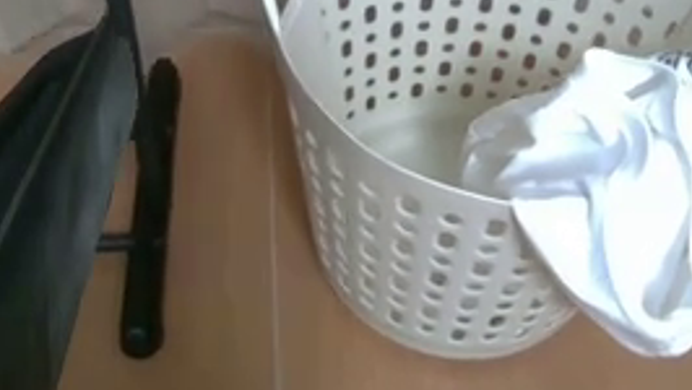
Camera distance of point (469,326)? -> In camera coordinates, point (469,326) has a depth of 0.857m.
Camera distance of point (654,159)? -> In camera coordinates, point (654,159) has a depth of 0.636m.
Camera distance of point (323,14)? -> In camera coordinates, point (323,14) has a depth of 0.916m.
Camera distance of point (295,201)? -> In camera coordinates, point (295,201) has a depth of 1.076m.
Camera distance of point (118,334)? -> In camera coordinates, point (118,334) has a depth of 0.944m.
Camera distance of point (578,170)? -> In camera coordinates, point (578,170) has a depth of 0.666m.
